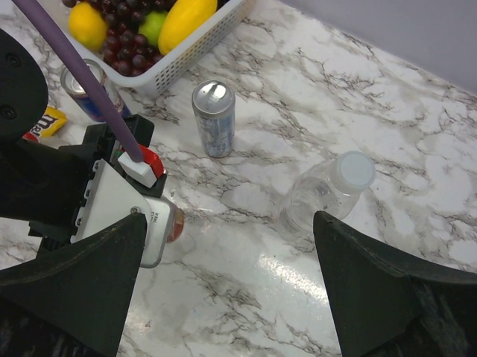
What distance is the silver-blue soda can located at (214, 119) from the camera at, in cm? ~34.6 cm
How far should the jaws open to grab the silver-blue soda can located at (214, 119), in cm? ~5.0 cm
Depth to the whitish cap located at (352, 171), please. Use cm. ~22.4 cm
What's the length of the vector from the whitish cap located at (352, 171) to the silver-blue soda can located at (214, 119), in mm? ~181 mm
